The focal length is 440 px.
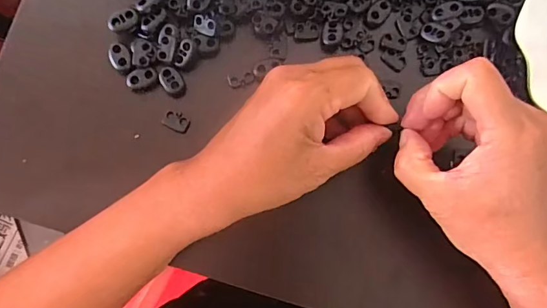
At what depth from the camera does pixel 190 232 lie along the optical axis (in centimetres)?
25.1

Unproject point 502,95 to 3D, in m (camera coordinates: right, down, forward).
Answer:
(0.116, -0.029, 0.230)

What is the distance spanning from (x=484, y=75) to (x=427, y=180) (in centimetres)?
6.4

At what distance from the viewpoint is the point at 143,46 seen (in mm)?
309

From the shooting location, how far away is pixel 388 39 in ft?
1.082

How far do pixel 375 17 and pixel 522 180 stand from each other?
15.8cm

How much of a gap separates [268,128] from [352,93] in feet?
0.165

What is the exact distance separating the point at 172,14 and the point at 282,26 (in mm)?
79

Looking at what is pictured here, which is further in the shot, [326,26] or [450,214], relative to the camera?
[326,26]

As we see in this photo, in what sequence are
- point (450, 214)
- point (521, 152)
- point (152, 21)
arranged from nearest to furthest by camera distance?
1. point (521, 152)
2. point (450, 214)
3. point (152, 21)

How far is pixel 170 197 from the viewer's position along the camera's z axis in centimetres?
25.1

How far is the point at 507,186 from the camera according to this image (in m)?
0.232

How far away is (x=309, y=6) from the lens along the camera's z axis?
1.058 feet

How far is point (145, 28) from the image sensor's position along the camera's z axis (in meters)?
0.311

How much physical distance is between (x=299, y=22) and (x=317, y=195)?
0.503ft

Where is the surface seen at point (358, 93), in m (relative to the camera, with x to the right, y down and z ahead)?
(0.047, -0.034, 0.249)

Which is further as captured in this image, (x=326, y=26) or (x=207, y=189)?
(x=326, y=26)

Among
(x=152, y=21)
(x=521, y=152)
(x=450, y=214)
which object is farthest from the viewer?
(x=152, y=21)

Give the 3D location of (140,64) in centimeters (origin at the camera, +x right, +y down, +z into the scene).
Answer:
(-9.3, -6.2, 30.9)

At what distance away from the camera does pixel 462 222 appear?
0.249m

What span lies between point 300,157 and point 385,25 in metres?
0.144

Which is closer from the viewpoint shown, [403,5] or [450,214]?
[450,214]

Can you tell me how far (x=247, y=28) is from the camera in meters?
0.329
